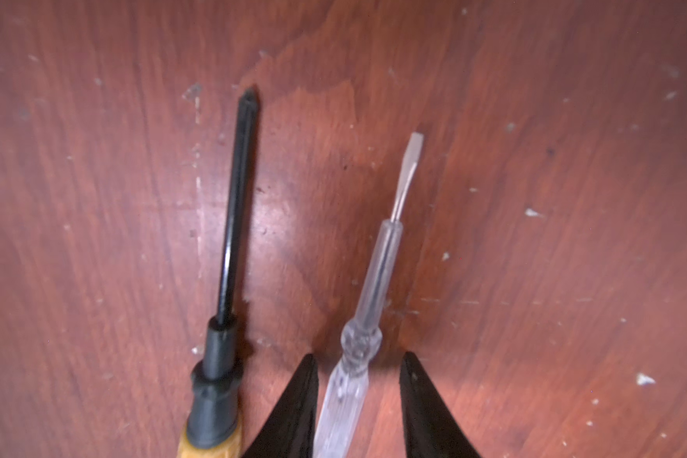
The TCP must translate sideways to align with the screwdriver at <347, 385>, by 0.7 centimetres left.
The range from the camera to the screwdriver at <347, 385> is 9.6 centimetres.
